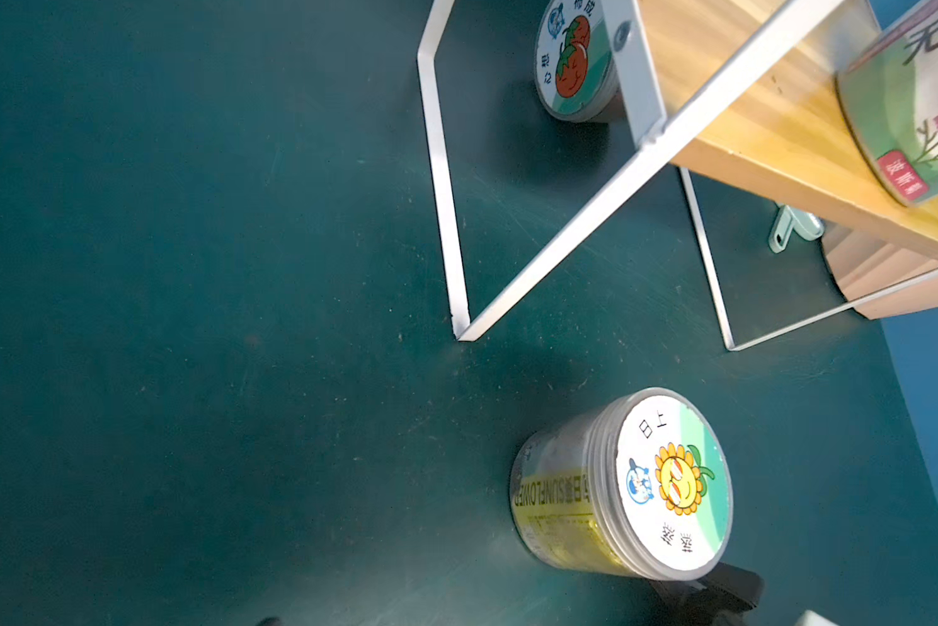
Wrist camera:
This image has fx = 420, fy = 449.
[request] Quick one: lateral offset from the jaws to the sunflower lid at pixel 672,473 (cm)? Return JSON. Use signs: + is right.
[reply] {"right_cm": 7.3}
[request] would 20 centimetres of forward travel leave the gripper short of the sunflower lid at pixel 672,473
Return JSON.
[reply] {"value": false}
